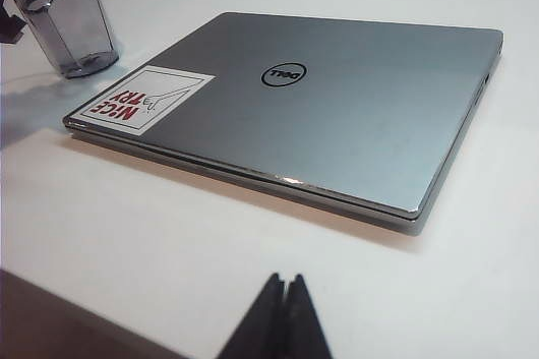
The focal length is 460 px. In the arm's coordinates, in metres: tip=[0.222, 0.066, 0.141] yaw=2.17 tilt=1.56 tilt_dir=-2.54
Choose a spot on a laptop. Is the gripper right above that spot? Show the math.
Laptop: pixel (325, 105)
Going straight down, the gripper lands: below the picture
Offset right in the picture ≈ -0.014 m
Offset up in the picture ≈ 0.241 m
Picture right, in the arm's axes = (cos(yaw), sin(yaw)) = (cos(2.17), sin(2.17)) = (-0.564, 0.826)
Picture up, in the arm's axes = (-sin(yaw), cos(yaw)) = (-0.826, -0.564)
Move = offset right × picture right + offset up × picture up = -0.014 × (-0.564, 0.826) + 0.241 × (-0.826, -0.564) = (-0.191, -0.147) m
Target = tip + move = (0.222, 0.066) + (-0.191, -0.147) = (0.031, -0.081) m
Distance to move = √((-0.191)² + (-0.147)²) = 0.241 m
Lined up (within 0.02 m)? 0.241 ≥ 0.02, so no
